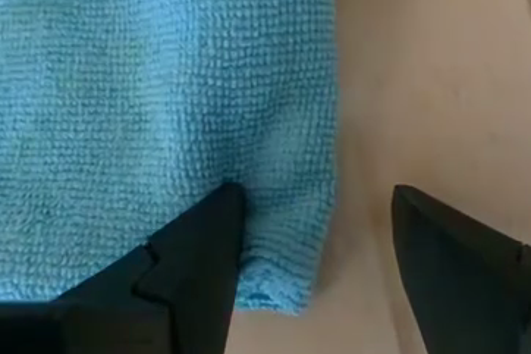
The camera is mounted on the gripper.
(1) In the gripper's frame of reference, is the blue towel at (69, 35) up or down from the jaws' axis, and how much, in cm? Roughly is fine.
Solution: Up by 4 cm
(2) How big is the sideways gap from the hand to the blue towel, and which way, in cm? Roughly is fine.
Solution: Left by 6 cm
